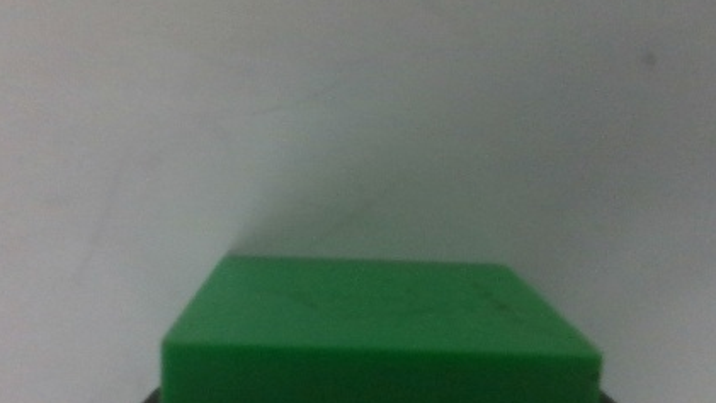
What's the depth of the spot at pixel x=659, y=72 in this frame? Use millimeters. Roughly is fine. Just the number.
Answer:
137
Which is the more distant of the green cube at x=378, y=388 and the spot at pixel x=436, y=109?
Answer:
spot at pixel x=436, y=109
From the camera's point of view, is the spot at pixel x=118, y=169 or the spot at pixel x=238, y=312 farther away?
Answer:
spot at pixel x=118, y=169
How far does the spot at pixel x=172, y=152 lie from the point of view of this shot? Use millimeters. Roughly is fine. Just the number.
Answer:
133
Checking: how far is the spot at pixel x=429, y=107 from my camera right now? Use millimeters. Roughly is fine. Just the number.
Answer:
135
depth of the spot at pixel x=538, y=72
Use millimeters. Roughly is fine. Just the number.
Answer:
135
how far apart the green cube at x=378, y=388 and the spot at pixel x=238, y=312
Use millimeters. Roughly is fine. Just the number.
Answer:
24
How far do you reckon the spot at pixel x=436, y=109 is from the spot at pixel x=659, y=72? Use millimeters. Roughly is fine. Just the number.
Answer:
39
